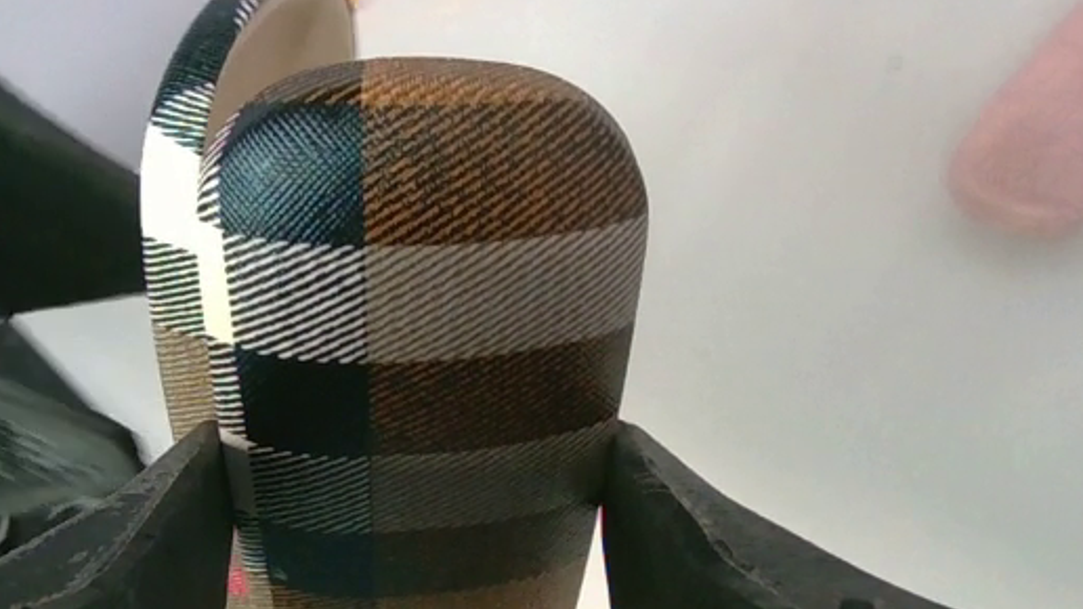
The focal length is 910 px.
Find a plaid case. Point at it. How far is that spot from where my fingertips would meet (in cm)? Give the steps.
Where the fingertips would meet: at (423, 441), depth ≈ 14.9 cm
Plaid case: at (422, 204), depth ≈ 10.4 cm
Ahead = object depth - fingertip depth = 10.4 - 14.9 = -4.5 cm
Right of the fingertips ≈ 0.1 cm
Down from the fingertips ≈ -3.2 cm
Straight-line distance = √(ahead² + right² + down²) = √((-4.5)² + 0.1² + (-3.2)²) = 5.5 cm
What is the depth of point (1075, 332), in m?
0.375
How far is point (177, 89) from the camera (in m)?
0.119
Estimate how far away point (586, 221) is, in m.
0.111
